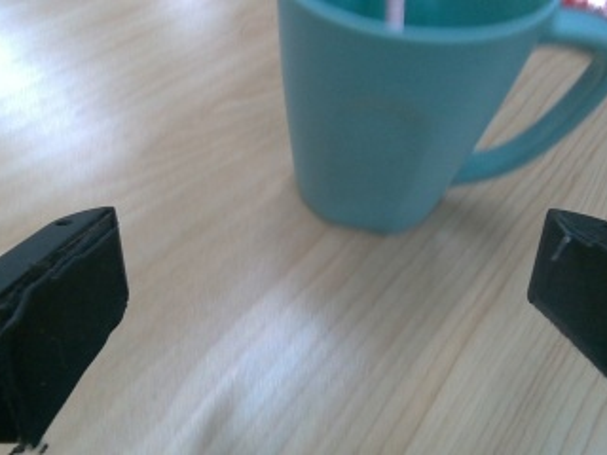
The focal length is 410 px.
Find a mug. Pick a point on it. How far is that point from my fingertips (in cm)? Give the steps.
Where the fingertips would meet: pixel (338, 235), depth ~ 11.2 cm
Mug: pixel (403, 105), depth ~ 12.6 cm
Ahead = object depth - fingertip depth = 12.6 - 11.2 = 1.4 cm
Right of the fingertips ~ 2.1 cm
Down from the fingertips ~ -4.0 cm
Total distance = sqrt(ahead**2 + right**2 + down**2) = sqrt(1.4**2 + 2.1**2 + (-4.0)**2) = 4.7 cm
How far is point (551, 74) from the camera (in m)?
0.264
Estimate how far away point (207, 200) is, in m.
0.199
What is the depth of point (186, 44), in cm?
27.8
